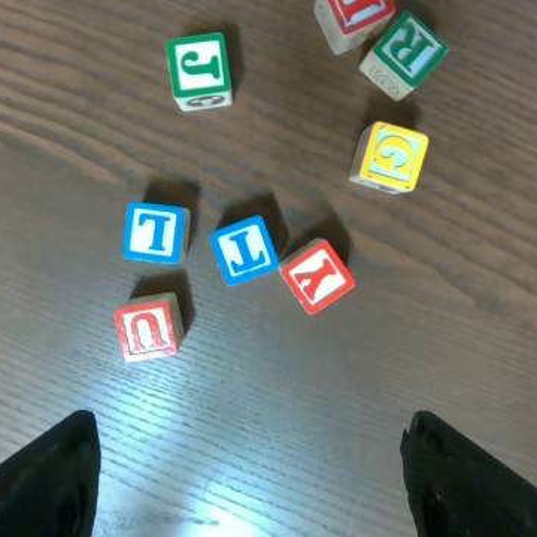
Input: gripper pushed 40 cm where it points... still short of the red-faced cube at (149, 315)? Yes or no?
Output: no
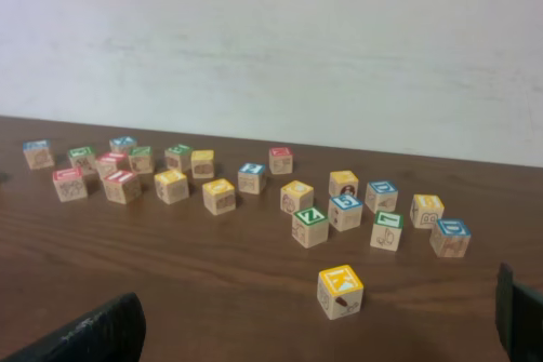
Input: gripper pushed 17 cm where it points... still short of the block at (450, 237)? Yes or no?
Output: yes
